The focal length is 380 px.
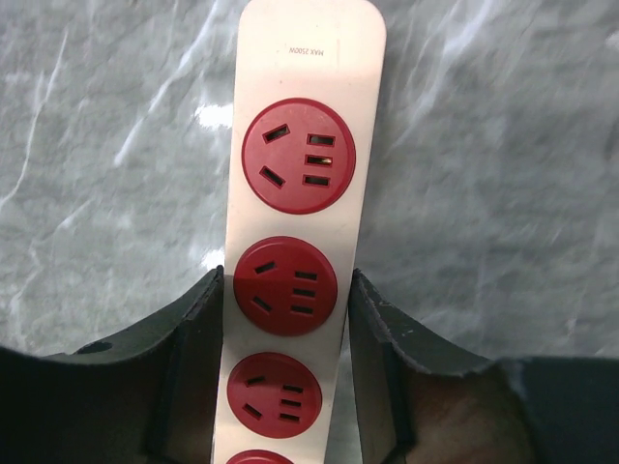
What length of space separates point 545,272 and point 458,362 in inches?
3.98

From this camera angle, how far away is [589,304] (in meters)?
0.142

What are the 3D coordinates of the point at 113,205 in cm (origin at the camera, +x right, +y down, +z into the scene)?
(-8.9, -1.3, 17.2)

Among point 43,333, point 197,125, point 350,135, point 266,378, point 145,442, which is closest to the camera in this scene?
point 145,442

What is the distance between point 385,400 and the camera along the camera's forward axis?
75mm

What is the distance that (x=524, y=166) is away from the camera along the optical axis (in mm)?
136

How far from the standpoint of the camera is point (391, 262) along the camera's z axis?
0.504 feet

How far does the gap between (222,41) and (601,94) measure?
0.136 metres

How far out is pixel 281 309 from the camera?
12.7cm

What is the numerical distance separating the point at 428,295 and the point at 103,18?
0.174 m

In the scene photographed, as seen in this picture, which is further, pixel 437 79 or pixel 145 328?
pixel 437 79

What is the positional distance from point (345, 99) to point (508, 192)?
73 mm

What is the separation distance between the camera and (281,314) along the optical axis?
0.418ft

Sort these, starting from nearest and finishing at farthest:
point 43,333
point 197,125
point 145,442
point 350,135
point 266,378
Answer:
point 145,442 < point 350,135 < point 266,378 < point 197,125 < point 43,333

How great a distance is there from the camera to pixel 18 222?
0.185 meters

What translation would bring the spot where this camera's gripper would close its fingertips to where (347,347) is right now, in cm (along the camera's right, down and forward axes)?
(2.3, 3.2, 1.6)

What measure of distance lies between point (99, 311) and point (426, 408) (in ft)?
0.596

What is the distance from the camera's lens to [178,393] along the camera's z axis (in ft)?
0.264

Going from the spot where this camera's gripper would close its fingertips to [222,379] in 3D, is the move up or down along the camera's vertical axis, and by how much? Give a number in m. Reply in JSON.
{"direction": "down", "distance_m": 0.035}

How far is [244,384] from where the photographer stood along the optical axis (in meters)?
0.135

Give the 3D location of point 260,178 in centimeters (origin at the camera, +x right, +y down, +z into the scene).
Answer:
(-1.5, -1.7, 11.7)

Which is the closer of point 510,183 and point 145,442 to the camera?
point 145,442

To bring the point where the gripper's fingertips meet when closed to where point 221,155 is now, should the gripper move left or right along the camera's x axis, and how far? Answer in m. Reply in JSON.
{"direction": "left", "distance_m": 0.030}

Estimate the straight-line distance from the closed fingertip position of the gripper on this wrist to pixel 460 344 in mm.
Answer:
75

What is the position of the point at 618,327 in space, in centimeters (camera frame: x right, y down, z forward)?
(11.8, 3.5, 14.2)

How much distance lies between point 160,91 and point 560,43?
14.9 cm
